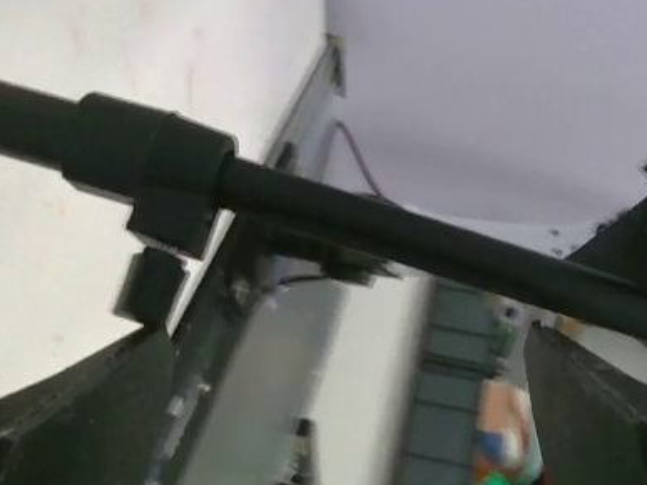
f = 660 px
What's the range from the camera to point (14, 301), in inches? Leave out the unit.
12.7
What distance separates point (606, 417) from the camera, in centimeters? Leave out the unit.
9.3
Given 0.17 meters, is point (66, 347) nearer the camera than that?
No
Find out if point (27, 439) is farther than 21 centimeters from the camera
No
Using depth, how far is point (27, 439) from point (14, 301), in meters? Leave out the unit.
0.257
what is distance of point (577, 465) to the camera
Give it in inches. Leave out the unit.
4.2
